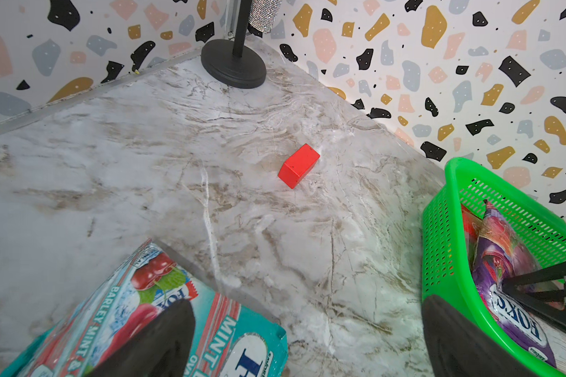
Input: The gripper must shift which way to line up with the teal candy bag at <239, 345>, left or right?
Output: left
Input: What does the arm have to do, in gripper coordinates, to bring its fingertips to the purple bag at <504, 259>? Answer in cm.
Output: 23.2 cm right, 12.0 cm down, 14.4 cm forward
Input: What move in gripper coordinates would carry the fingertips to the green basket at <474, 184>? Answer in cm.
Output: 26.3 cm right, 9.3 cm down, 26.5 cm forward
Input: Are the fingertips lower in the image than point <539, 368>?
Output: no
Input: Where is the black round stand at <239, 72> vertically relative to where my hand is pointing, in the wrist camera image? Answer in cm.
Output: 5.4 cm up
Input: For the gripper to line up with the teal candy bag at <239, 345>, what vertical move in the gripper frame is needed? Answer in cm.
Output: 10.4 cm down
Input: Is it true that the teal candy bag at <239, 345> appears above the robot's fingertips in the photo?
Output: no
